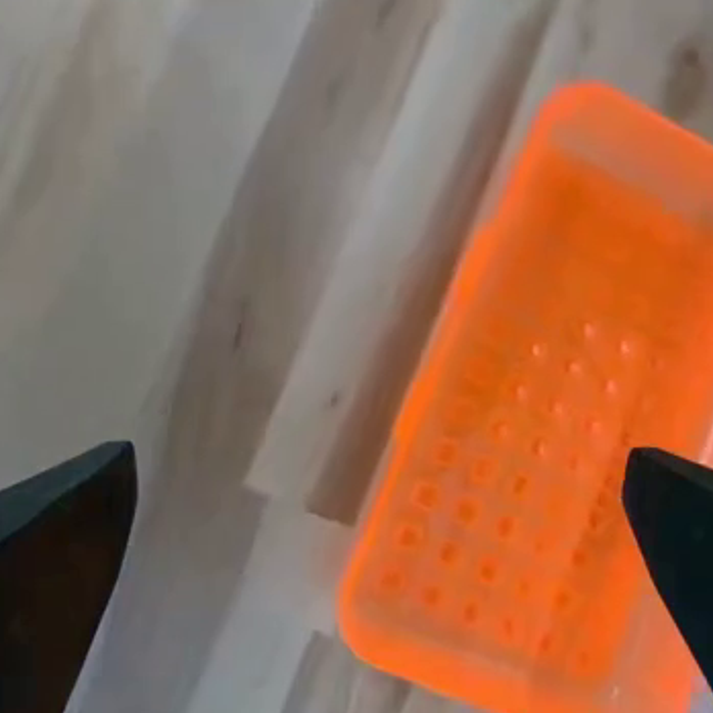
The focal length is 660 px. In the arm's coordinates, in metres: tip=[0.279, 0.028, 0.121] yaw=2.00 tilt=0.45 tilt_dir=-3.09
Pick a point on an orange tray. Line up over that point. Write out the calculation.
Orange tray: pixel (607, 378)
Where the gripper would land: (301, 440)
Gap right in the image ≈ 0.122 m
Gap up in the image ≈ 0.022 m
Image right, in the arm's axes = (cos(yaw), sin(yaw)) = (cos(2.00), sin(2.00)) = (-0.416, 0.909)
Image up, in the arm's axes = (-sin(yaw), cos(yaw)) = (-0.909, -0.416)
Move = gap right · image right + gap up · image up = 0.122 · (-0.416, 0.909) + 0.022 · (-0.909, -0.416) = (-0.071, 0.102) m
Goal = tip + move = (0.279, 0.028) + (-0.071, 0.102) = (0.208, 0.130) m
Distance to move = √((-0.071)² + 0.102²) = 0.124 m
Lined up before the move (within 0.02 m)? 0.124 ≥ 0.02, so no
